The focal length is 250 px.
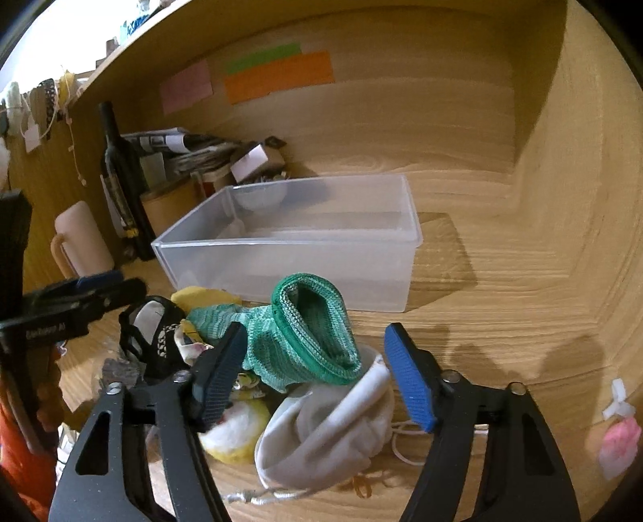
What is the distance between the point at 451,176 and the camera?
363mm

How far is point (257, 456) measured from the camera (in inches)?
3.33

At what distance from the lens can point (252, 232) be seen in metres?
0.366

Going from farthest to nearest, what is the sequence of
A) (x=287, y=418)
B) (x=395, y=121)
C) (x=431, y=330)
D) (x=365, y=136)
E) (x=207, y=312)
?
(x=365, y=136), (x=395, y=121), (x=431, y=330), (x=207, y=312), (x=287, y=418)

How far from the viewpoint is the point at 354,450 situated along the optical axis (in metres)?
0.082

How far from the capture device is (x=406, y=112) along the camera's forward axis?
32.4cm

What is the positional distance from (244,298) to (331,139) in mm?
306

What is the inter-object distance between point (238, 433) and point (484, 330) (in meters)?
0.194

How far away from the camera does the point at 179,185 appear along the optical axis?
299 mm

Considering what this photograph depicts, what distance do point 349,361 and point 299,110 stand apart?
0.408 meters

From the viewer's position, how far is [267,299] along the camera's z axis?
0.765 feet

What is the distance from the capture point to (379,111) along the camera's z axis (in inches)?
13.23

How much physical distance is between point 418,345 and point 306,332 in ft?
0.368

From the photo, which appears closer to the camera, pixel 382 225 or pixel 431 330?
pixel 431 330

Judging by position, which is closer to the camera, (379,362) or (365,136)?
(379,362)

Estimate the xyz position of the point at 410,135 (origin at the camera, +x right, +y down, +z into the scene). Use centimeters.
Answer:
(15.5, -21.6, 34.6)

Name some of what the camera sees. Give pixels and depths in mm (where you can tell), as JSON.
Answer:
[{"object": "clear plastic bin", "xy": [289, 245]}, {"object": "dark wine bottle", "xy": [121, 177], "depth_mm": 276}, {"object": "white drawstring pouch", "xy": [334, 426], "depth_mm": 87}, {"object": "cream mug", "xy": [80, 241]}, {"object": "yellow-white plush ball", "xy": [237, 434], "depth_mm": 106}, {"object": "green knit sock", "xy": [310, 325], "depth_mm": 112}]

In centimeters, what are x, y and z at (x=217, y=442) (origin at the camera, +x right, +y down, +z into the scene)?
(-5.3, 9.5, 10.1)
